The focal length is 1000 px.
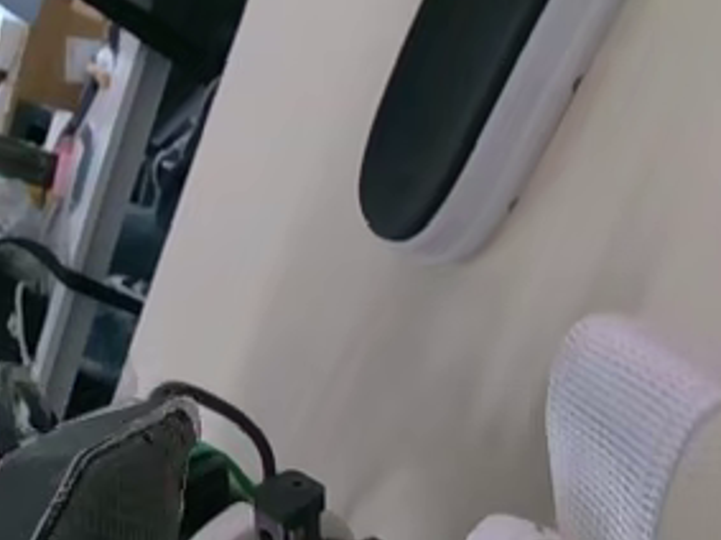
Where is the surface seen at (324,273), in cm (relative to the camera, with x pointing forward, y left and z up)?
(44.6, 1.5, -0.2)

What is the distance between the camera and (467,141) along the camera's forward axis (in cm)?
31.4

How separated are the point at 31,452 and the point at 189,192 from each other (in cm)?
62.8

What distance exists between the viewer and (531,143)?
0.31m

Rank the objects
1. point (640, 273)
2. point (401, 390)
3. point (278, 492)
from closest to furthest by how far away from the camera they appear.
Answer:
point (278, 492) → point (640, 273) → point (401, 390)

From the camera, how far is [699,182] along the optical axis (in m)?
0.25

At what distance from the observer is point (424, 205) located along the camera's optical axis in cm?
32.8

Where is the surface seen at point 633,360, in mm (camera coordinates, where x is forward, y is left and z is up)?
(129, -36, -12)

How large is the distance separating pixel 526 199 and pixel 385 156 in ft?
0.22

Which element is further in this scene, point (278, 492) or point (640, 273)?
point (640, 273)

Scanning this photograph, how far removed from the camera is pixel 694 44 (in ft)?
0.86

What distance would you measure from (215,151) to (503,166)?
39.5cm

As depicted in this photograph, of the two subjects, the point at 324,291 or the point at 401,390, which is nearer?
the point at 401,390

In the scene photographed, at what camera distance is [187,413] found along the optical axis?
108 millimetres

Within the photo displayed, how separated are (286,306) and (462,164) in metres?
0.18

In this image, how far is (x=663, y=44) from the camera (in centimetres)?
27.6

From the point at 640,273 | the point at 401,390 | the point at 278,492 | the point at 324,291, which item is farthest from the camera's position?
the point at 324,291

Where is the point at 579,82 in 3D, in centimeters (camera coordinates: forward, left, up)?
(30.7, -6.7, 5.7)

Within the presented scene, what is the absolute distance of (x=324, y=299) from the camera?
438 mm

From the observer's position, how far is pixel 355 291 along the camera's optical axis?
0.41 meters

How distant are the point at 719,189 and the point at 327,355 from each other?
0.21m

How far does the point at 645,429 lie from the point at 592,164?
0.18 meters
